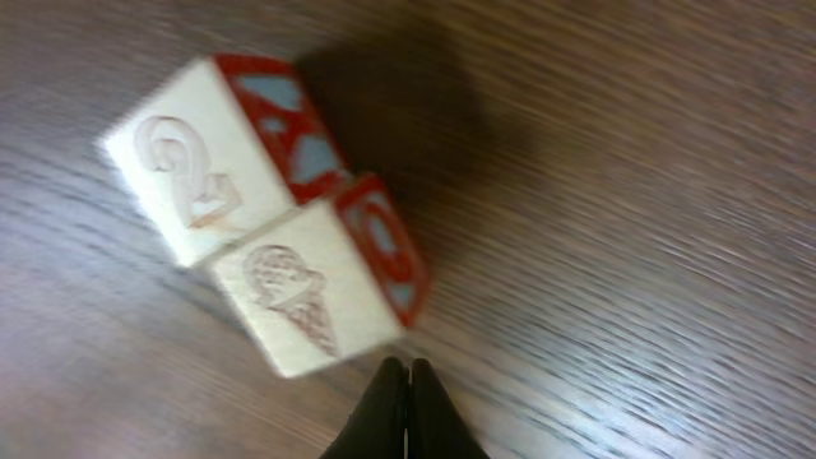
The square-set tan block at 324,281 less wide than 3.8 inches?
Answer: Yes
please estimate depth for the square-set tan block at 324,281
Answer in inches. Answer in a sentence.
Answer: It's 2.9 inches away.
